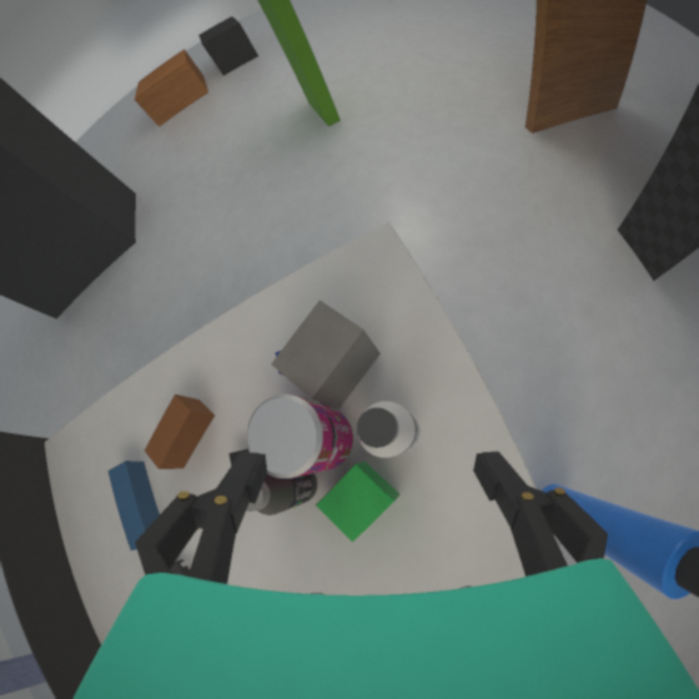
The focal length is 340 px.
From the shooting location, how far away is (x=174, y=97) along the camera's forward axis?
177.0 cm

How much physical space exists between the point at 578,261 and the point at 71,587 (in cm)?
161.8

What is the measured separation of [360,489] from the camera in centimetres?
31.4

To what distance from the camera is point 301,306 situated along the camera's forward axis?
0.437 metres

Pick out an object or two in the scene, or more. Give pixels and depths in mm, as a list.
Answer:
- can (298,436): 278 mm
- bottle (386,428): 243 mm
- block (357,499): 312 mm

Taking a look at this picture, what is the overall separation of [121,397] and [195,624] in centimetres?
57.0

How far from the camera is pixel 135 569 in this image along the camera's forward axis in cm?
40.2

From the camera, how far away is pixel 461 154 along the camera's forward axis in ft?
3.752

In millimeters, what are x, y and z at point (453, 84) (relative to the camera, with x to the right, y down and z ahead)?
(512, -1303, 1271)

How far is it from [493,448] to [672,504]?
975 mm

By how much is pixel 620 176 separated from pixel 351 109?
125.5 cm

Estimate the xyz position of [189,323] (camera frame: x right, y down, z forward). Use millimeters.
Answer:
(-641, -102, 1261)

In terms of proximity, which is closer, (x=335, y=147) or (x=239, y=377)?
(x=239, y=377)

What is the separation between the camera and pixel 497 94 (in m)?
1.192

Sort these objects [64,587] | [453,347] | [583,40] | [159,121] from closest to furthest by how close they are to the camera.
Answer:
[453,347]
[64,587]
[583,40]
[159,121]

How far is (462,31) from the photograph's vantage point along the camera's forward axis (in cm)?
141.0

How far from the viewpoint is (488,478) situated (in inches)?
5.04

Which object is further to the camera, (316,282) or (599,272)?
(599,272)
